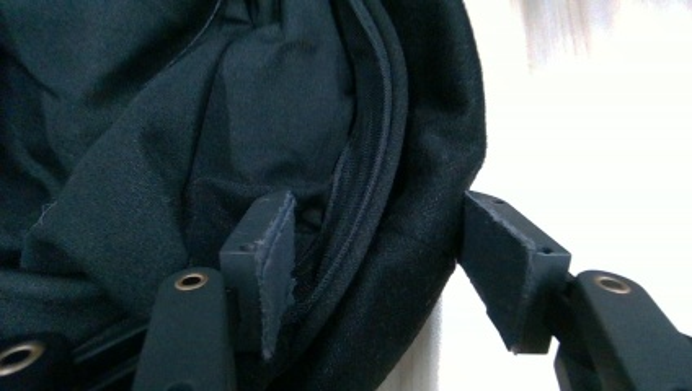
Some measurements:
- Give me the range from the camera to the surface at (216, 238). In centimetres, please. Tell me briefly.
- The distance from the camera to the surface at (216, 238) is 8.4 cm.
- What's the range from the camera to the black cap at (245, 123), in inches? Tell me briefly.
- The black cap at (245, 123) appears at a camera distance of 3.6 in.
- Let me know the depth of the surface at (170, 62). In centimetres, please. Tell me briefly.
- Looking through the camera, the surface at (170, 62) is about 9.2 cm away.
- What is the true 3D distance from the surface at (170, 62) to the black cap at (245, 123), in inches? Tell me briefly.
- Going straight from the surface at (170, 62) to the black cap at (245, 123) covers 1.0 in.
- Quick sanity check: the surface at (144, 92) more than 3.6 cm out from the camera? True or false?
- True
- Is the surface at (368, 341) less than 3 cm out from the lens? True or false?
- False
